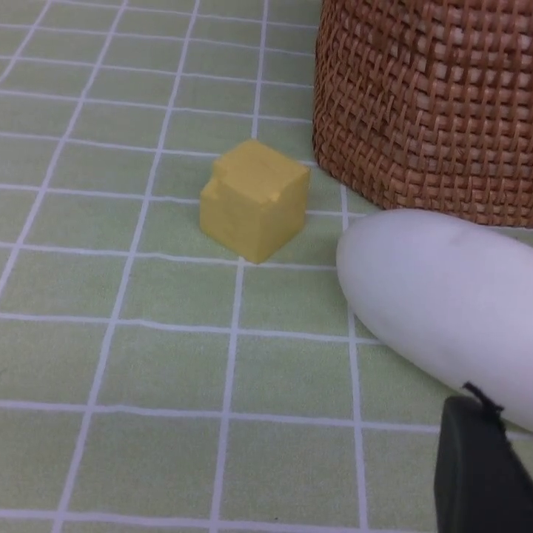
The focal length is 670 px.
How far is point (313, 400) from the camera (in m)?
0.241
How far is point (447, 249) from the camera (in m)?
0.226
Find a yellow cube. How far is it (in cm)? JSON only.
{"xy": [252, 215], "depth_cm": 27.1}
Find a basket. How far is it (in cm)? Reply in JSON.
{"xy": [531, 113], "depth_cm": 27.5}
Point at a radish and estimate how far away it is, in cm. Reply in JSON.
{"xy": [479, 308], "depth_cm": 21.5}
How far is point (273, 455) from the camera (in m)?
0.225
